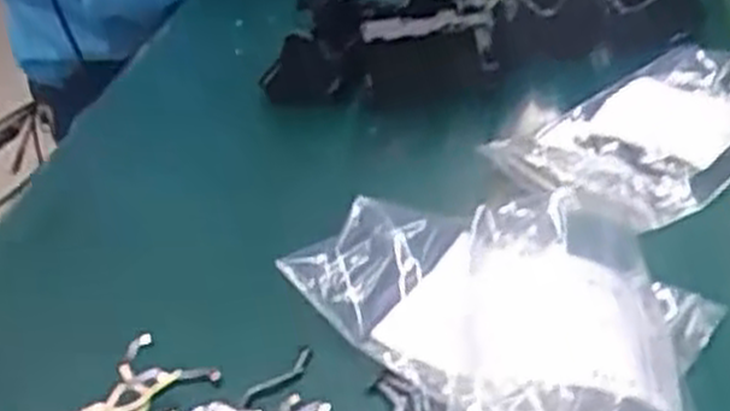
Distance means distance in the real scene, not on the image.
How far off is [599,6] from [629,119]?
4.14 inches

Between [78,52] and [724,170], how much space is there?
0.600m

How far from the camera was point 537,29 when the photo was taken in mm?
562

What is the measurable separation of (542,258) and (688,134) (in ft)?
0.579

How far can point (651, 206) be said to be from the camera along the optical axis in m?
0.435

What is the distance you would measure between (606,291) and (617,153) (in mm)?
157

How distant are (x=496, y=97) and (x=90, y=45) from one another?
0.432m

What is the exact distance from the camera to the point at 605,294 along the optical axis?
0.321 metres

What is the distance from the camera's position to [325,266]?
38.0 centimetres

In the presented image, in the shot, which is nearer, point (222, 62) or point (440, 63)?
point (440, 63)

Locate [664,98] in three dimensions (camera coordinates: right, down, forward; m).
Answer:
(0.150, -0.054, 0.484)

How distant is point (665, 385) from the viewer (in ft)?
0.986

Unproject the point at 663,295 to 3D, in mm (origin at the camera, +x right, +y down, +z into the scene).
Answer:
(113, 34, 365)

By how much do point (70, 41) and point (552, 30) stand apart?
46.3 cm

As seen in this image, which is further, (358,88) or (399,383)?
(358,88)

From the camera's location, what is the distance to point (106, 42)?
2.654ft

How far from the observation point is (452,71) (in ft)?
1.776

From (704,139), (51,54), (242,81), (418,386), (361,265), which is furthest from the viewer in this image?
(51,54)

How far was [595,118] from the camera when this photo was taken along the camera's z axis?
1.596 ft

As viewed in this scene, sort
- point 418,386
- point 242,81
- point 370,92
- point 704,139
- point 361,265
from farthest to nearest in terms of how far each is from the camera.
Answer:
point 242,81
point 370,92
point 704,139
point 361,265
point 418,386

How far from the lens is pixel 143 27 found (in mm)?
812

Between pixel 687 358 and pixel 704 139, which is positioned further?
pixel 704 139

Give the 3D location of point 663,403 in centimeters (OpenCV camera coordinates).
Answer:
(9.0, 6.0, 28.8)
